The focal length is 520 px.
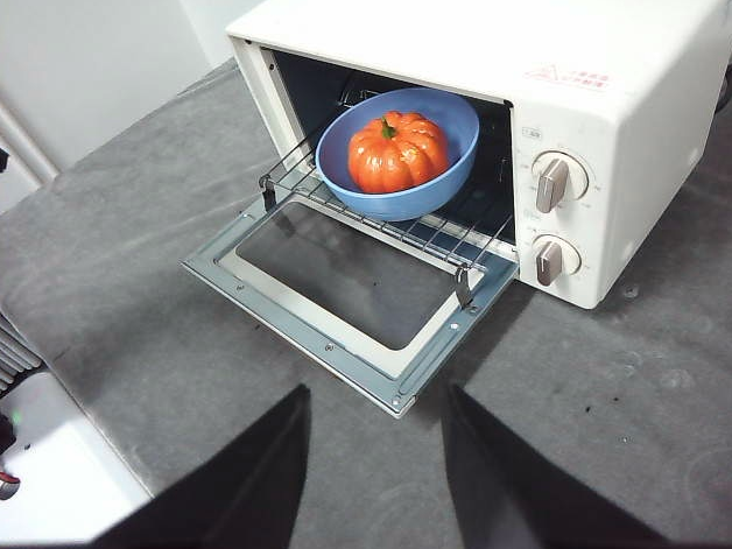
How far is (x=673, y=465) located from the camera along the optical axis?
0.345m

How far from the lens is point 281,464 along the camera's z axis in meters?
0.095

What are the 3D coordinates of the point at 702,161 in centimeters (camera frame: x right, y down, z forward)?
(32.4, -10.9, 50.5)

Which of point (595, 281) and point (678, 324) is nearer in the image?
point (595, 281)

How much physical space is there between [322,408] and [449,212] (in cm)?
20.9

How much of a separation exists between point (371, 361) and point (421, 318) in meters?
0.082

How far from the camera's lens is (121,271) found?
0.610 m

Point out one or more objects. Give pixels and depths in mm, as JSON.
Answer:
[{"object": "pumpkin", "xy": [396, 152], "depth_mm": 405}, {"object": "steamer", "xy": [620, 135], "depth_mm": 281}, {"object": "blue bowl", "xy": [434, 194], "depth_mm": 391}]

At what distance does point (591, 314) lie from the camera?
0.429 m

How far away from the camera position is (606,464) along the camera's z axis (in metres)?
0.355

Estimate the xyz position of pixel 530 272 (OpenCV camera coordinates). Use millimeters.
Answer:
(131, -2, 416)

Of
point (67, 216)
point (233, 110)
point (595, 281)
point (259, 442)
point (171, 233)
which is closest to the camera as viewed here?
point (259, 442)

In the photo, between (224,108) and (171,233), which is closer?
(171,233)

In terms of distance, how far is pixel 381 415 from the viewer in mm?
418

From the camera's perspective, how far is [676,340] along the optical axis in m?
0.398

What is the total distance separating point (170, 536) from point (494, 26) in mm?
371

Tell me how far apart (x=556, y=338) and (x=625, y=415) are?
0.077 m

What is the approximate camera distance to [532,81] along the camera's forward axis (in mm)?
306
